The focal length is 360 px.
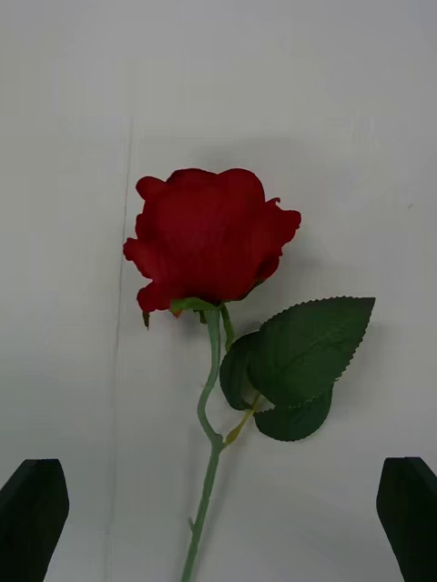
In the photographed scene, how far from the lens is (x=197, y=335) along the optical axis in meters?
0.223

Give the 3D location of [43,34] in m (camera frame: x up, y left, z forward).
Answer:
(0.173, 0.114, 0.237)

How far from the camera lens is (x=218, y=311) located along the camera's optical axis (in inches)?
7.26

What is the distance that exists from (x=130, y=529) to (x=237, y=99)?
0.286 meters

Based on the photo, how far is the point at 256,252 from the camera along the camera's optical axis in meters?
0.159

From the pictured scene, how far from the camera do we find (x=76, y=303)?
241 mm

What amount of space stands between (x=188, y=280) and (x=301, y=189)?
9.5 cm

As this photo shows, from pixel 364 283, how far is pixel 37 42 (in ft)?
0.865

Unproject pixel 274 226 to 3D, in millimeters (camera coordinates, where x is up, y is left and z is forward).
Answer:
(29, -27, 159)

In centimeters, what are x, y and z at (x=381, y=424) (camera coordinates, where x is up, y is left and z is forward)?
(-7.5, -9.4, 20.1)

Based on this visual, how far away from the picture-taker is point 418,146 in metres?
0.189

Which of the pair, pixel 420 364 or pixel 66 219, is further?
pixel 66 219

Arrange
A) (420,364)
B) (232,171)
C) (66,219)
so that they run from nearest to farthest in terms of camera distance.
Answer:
(232,171), (420,364), (66,219)

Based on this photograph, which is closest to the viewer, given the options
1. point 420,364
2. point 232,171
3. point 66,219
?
point 232,171

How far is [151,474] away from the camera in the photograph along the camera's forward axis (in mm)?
235

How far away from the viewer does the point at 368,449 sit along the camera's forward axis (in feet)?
0.666

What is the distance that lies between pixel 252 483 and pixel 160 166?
0.205 m

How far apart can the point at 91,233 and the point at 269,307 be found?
0.126 m

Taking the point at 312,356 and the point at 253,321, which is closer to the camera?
the point at 312,356

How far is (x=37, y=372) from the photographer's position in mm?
251

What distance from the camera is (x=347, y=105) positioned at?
7.73 inches

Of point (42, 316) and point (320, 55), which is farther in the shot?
point (42, 316)

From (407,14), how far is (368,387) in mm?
203
